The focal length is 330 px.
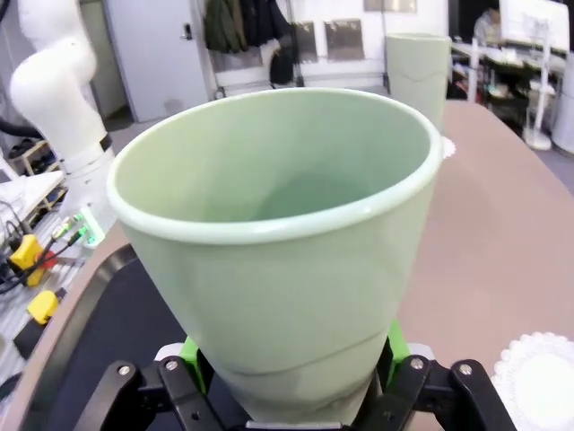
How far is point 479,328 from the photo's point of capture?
20.5cm

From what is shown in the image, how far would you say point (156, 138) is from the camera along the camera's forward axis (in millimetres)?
91

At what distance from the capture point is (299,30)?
10.613ft

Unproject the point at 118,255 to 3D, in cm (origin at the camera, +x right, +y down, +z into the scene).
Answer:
(-18.2, 3.3, 31.1)

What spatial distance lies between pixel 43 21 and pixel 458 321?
685mm

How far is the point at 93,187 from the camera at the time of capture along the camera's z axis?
1.731 feet

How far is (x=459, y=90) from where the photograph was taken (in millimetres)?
2387

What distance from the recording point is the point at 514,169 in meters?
0.362

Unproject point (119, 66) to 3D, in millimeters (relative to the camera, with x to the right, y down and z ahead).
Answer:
(-2169, -1994, 3393)

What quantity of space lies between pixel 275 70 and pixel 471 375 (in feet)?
12.252

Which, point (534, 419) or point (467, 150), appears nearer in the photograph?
point (534, 419)

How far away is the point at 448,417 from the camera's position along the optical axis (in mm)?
86

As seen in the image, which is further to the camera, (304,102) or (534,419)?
(534,419)

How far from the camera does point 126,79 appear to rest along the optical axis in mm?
3468

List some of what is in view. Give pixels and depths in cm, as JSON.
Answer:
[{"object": "bare coaster", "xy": [537, 378], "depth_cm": 16.0}]

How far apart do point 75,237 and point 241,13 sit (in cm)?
332.8

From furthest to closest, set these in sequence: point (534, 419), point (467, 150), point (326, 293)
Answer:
1. point (467, 150)
2. point (534, 419)
3. point (326, 293)

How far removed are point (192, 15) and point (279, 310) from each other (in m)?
3.923
